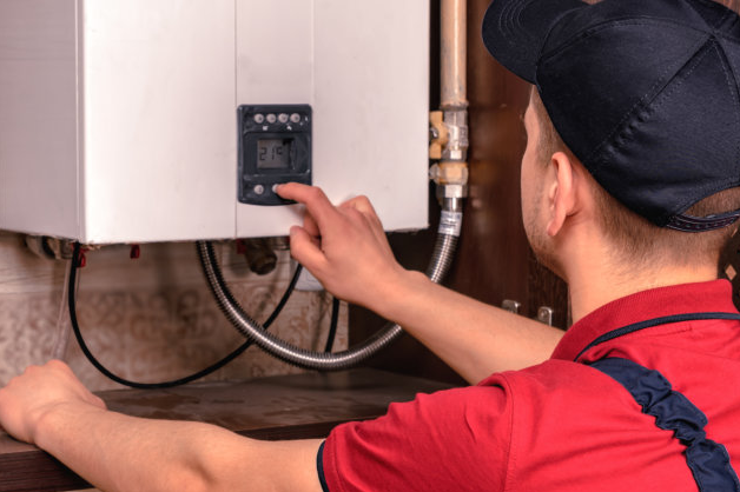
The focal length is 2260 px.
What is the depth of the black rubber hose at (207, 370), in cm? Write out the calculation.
Edge pixels: (66, 278), (288, 302)
Physical span: about 26.6 cm
Span in pixels = sqrt((288 - 66)^2 + (302 - 278)^2) = 223 px
Depth = focal length * physical span / span in pixels = 2260 * 26.6 / 223 = 269.6 cm
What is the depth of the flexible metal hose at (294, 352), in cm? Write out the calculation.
Edge pixels: (196, 252), (462, 217)
Physical span: about 31.4 cm
Span in pixels = sqrt((462 - 196)^2 + (252 - 217)^2) = 268 px
Depth = focal length * physical span / span in pixels = 2260 * 31.4 / 268 = 264.8 cm
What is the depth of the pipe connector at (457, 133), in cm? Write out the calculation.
Edge pixels: (455, 107), (455, 160)
Physical span: about 6.2 cm
Span in pixels = 160 - 107 = 53 px
Depth = focal length * physical span / span in pixels = 2260 * 6.2 / 53 = 264.4 cm
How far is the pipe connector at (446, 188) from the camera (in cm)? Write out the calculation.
Edge pixels: (449, 161), (449, 210)
Physical span: about 5.7 cm
Span in pixels = 210 - 161 = 49 px
Depth = focal length * physical span / span in pixels = 2260 * 5.7 / 49 = 262.9 cm
